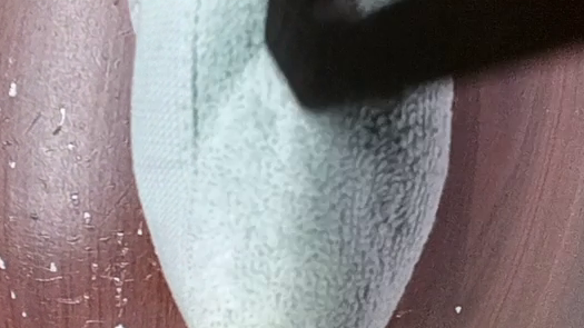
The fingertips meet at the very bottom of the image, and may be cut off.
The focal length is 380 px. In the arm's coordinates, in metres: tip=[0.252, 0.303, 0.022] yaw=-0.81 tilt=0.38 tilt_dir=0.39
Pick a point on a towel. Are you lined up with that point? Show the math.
Towel: pixel (290, 215)
Going straight down, the gripper lands at: (271, 289)
Offset right in the picture ≈ -0.002 m
Offset up in the picture ≈ 0.042 m
Picture right, in the arm's axes = (cos(yaw), sin(yaw)) = (cos(-0.81), sin(-0.81)) = (0.689, -0.724)
Picture up, in the arm's axes = (-sin(yaw), cos(yaw)) = (0.724, 0.689)
Move = offset right × picture right + offset up × picture up = -0.002 × (0.689, -0.724) + 0.042 × (0.724, 0.689) = (0.029, 0.030) m
New position = tip + move = (0.252, 0.303) + (0.029, 0.030) = (0.281, 0.333) m
Length of the move = √(0.029² + 0.030²) = 0.042 m
Lined up (within 0.02 m)? 0.042 ≥ 0.02, so no
